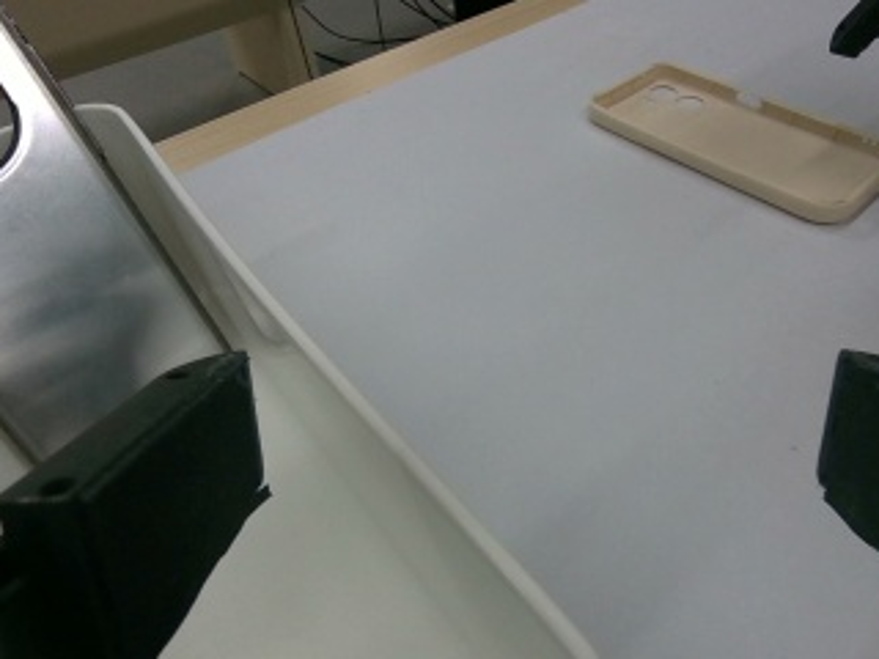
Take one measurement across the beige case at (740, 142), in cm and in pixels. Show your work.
Physical size ≈ 17.5 cm
Opposite edges: (601, 93), (878, 191)
Size in the image = sqrt((878 - 601)^2 + (191 - 93)^2) = 294 px
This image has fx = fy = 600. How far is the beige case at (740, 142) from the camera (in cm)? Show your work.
Depth = focal length * physical size / size in the image = 600 * 17.5 / 294 = 35.7 cm
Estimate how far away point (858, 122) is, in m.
0.364
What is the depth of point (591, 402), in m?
0.238
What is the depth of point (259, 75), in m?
1.918
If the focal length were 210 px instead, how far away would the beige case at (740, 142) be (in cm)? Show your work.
Depth = focal length * physical size / size in the image = 210 * 17.5 / 294 = 12.5 cm
